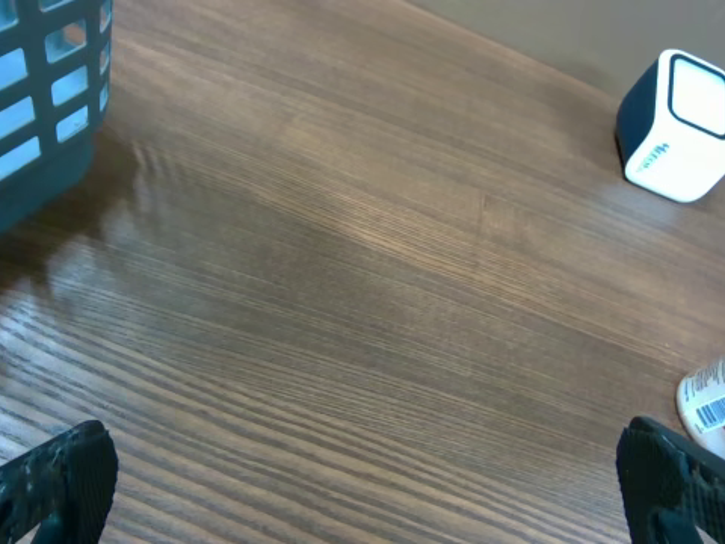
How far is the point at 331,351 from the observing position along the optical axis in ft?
0.880

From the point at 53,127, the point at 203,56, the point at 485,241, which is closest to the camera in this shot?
the point at 53,127

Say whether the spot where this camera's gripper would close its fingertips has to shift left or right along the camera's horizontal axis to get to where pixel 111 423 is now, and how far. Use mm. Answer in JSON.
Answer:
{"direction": "left", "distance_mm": 110}

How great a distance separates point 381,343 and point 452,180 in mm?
169

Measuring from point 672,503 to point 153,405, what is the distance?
0.209m

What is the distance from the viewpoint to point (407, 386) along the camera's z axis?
0.270 metres

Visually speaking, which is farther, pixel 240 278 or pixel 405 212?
pixel 405 212

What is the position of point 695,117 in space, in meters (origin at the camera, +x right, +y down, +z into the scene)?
(0.309, -0.143, 0.445)

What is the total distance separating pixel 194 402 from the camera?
230 mm

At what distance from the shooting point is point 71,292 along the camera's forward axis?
0.243 m

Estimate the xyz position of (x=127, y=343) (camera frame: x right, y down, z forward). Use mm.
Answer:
(-113, 35, 237)

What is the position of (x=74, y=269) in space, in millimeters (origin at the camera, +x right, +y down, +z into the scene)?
(-146, -1, 250)

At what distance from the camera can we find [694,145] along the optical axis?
437 mm

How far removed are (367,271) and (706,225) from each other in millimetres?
375

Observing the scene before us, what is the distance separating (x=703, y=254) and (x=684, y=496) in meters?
0.456

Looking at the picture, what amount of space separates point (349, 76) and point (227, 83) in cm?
11.1

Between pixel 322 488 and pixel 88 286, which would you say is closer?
pixel 322 488

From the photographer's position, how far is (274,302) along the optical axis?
275 millimetres

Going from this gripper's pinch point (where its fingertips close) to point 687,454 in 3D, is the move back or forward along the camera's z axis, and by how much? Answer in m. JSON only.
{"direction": "back", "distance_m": 0.020}

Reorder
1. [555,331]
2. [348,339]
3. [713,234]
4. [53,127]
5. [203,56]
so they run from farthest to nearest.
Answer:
[713,234] → [203,56] → [555,331] → [348,339] → [53,127]

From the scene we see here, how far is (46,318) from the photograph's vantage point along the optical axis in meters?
0.232

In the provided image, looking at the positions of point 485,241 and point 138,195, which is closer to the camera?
point 138,195

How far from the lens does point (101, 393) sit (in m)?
0.220

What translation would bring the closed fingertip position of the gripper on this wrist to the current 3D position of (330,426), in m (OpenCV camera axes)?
(-0.017, 0.043, 0.148)

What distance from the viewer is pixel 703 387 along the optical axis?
0.303 metres

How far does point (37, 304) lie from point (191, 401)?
88 millimetres

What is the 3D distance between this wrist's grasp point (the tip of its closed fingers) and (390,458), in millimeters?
160
